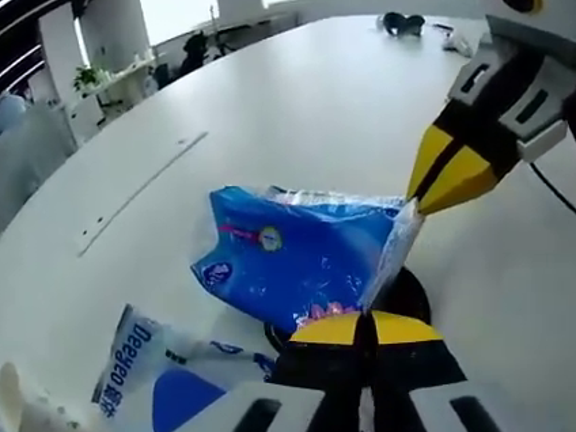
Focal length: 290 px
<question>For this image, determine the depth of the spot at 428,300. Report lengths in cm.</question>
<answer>18 centimetres</answer>
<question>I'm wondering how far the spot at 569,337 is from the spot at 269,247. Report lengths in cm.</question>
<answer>21 centimetres</answer>
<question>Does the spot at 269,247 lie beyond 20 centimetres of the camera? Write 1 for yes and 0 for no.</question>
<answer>0</answer>
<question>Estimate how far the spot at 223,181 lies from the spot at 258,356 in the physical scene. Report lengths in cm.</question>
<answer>23 centimetres</answer>
